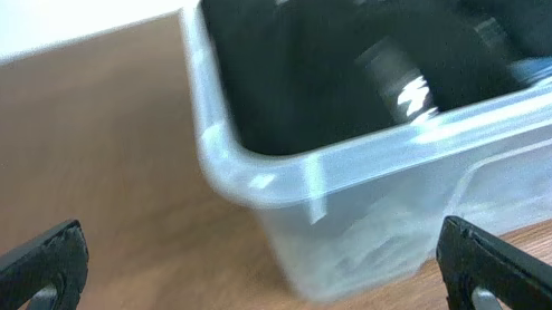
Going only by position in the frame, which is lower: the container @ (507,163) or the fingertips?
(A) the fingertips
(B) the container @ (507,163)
(A)
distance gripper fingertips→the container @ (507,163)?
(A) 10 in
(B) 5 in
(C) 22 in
(B)
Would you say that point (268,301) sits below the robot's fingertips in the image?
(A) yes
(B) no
(A)
